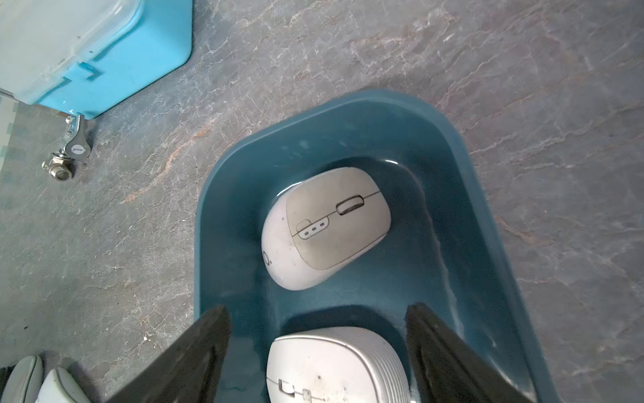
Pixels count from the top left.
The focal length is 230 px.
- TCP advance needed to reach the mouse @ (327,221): 0.061 m.
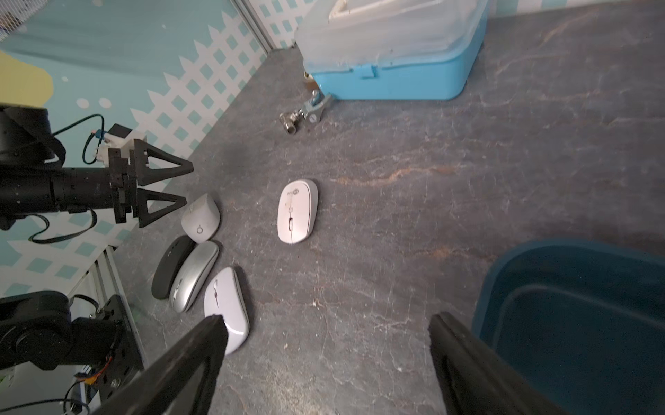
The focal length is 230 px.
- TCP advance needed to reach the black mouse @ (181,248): 0.279 m.
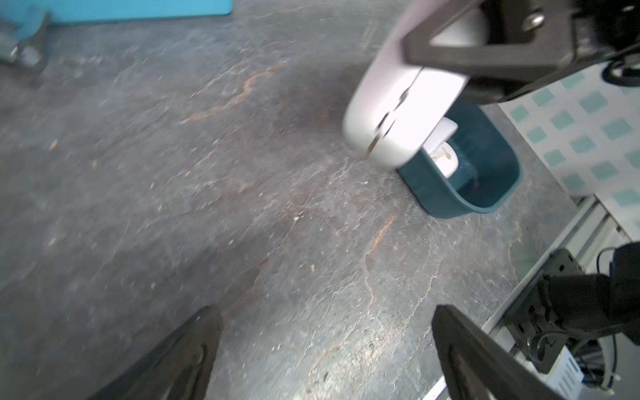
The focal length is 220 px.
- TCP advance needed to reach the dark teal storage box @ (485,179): 0.259 m.
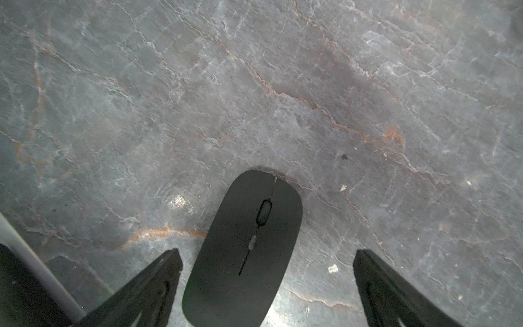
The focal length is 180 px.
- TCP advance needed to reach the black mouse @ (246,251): 0.016 m.
